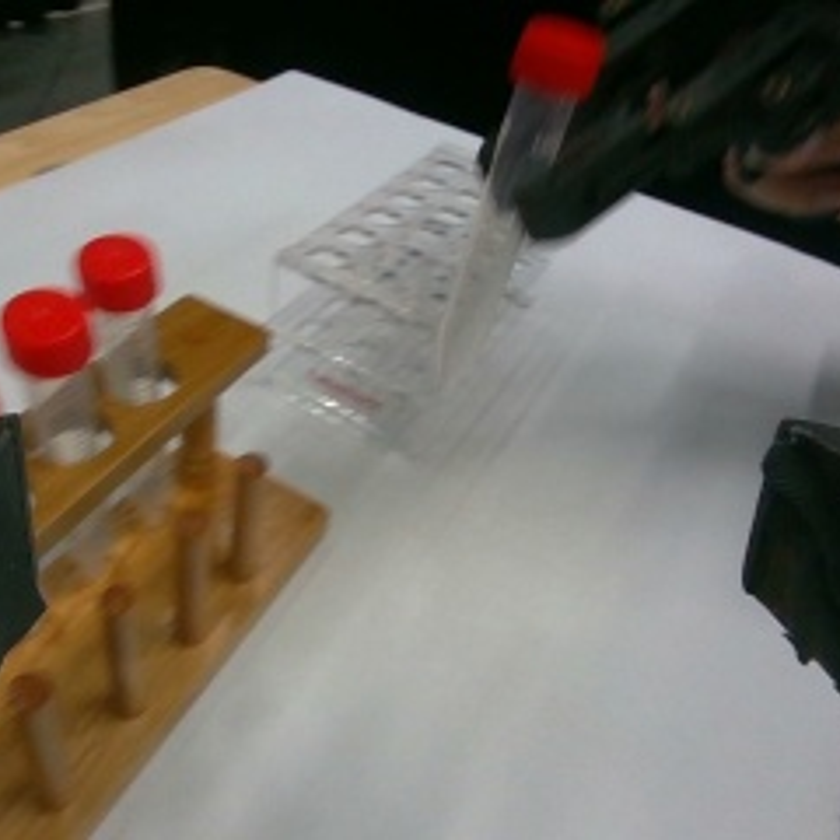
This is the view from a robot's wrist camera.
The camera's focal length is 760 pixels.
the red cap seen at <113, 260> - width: 18mm
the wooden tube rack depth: 208mm
